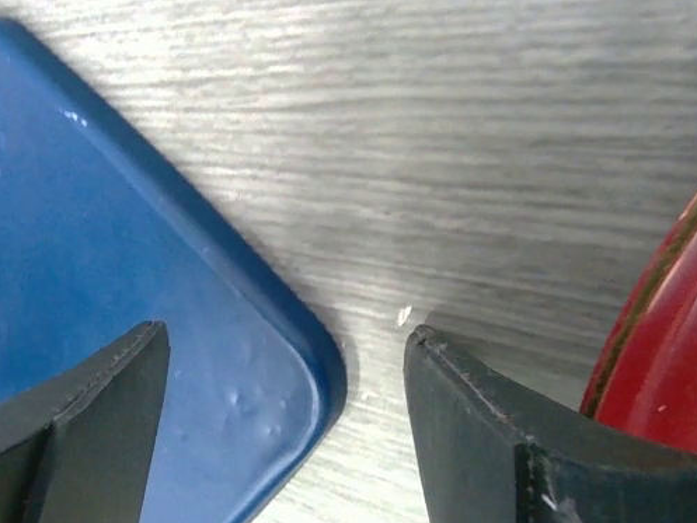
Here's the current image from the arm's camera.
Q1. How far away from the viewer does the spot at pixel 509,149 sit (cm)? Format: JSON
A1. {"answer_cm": 13}

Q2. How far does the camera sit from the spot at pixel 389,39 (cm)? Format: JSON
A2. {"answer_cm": 13}

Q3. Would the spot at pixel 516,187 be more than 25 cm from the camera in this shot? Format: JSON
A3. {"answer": false}

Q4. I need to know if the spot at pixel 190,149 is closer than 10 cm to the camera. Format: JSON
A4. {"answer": false}

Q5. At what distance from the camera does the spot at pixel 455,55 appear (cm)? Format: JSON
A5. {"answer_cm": 13}

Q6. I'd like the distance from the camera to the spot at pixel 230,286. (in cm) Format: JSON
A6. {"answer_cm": 16}

